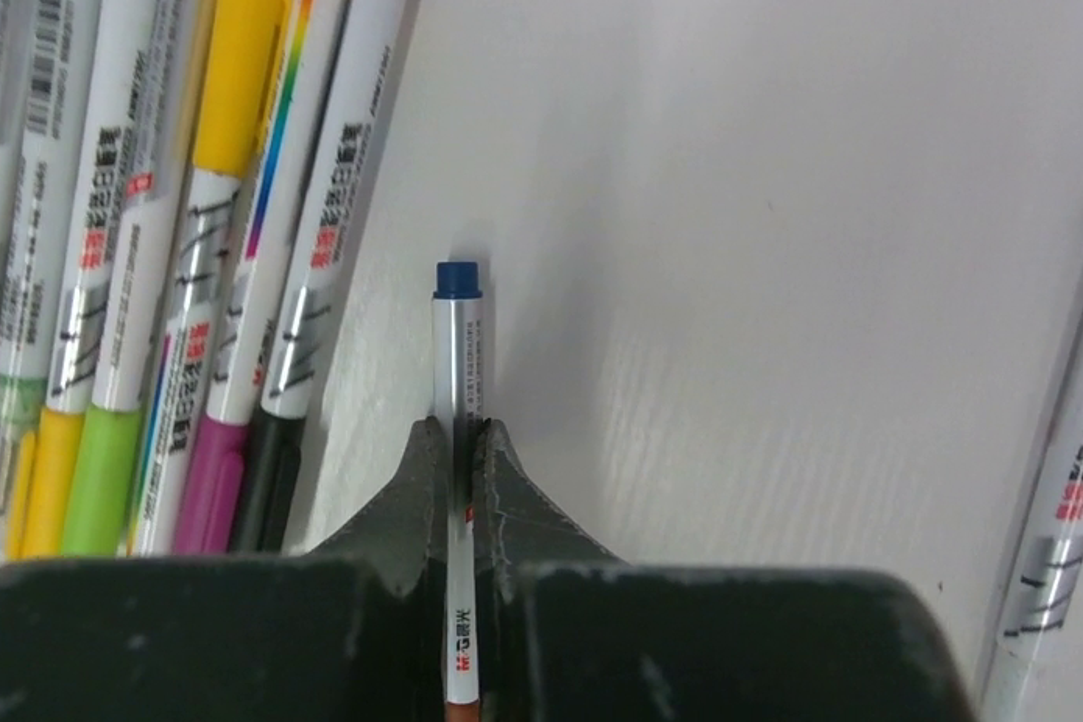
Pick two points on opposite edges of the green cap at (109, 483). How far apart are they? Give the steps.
Real size ~ 1.2 cm
Opposite edges: (73, 476), (129, 487)
Size in the image = sqrt((129 - 73)**2 + (487 - 476)**2) = 57 px
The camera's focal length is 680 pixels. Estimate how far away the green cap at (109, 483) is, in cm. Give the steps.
Depth = focal length * real size / size in the image = 680 * 1.2 / 57 = 14.3 cm
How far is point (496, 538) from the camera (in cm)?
8.4
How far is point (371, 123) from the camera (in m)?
0.137
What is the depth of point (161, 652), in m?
0.032
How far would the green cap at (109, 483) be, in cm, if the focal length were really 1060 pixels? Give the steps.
Depth = focal length * real size / size in the image = 1060 * 1.2 / 57 = 22.3 cm
